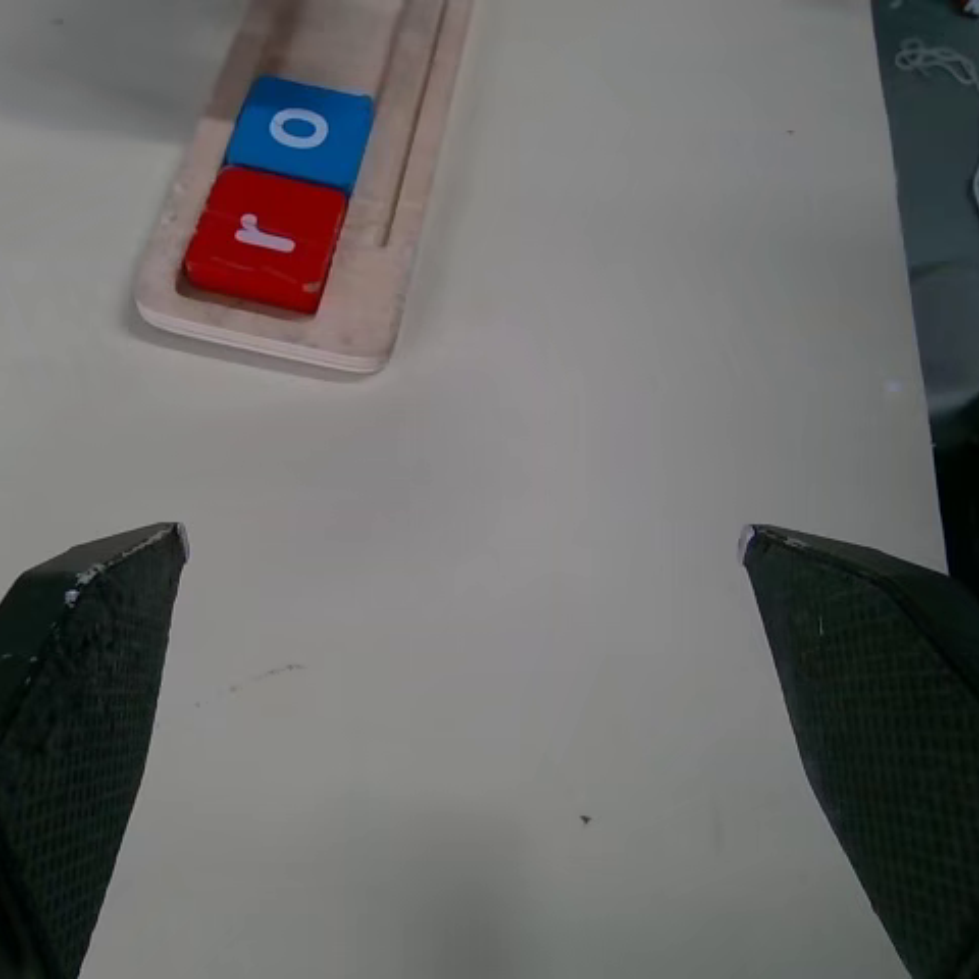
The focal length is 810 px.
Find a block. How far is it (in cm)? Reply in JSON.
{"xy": [296, 131], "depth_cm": 19.6}
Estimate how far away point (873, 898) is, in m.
0.077
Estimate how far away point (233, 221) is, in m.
0.183
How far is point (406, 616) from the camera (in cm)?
16.1
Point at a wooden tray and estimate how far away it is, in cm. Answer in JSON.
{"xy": [392, 49], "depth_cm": 21.9}
